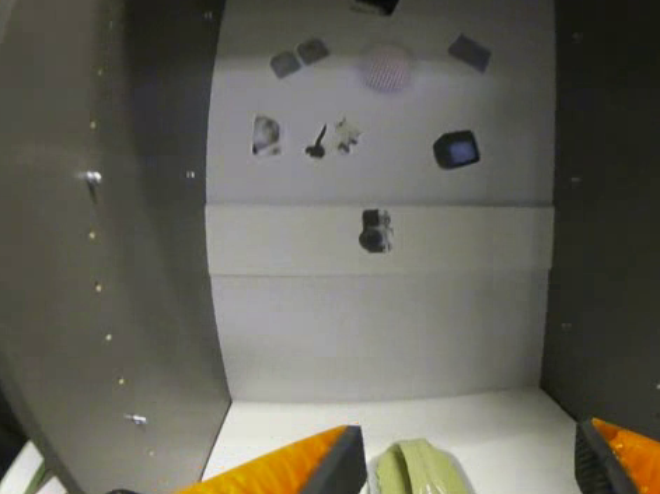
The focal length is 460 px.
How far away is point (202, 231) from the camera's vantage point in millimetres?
443

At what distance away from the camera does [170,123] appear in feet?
1.120

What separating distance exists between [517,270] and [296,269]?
0.234m

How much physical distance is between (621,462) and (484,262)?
1.196 ft

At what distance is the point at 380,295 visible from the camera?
1.507 ft

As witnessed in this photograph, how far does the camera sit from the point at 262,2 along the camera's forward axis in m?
0.419

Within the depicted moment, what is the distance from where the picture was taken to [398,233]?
1.462 ft

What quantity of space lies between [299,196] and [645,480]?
0.405 meters

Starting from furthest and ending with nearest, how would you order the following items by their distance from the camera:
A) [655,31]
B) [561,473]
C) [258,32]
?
[258,32]
[561,473]
[655,31]

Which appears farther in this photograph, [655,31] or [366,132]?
[366,132]

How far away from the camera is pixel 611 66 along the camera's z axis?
29.0 cm

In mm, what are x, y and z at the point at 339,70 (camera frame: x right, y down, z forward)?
(1, -203, 428)

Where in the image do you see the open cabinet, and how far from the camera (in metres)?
(381, 266), 0.453 metres

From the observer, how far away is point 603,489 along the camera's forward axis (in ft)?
0.308

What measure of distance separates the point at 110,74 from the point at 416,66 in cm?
31.0

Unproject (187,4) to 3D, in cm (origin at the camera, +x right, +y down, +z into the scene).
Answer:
(-14.0, -22.4, 32.1)

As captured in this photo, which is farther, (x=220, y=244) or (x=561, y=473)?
(x=220, y=244)

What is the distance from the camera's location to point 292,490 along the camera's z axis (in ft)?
0.358
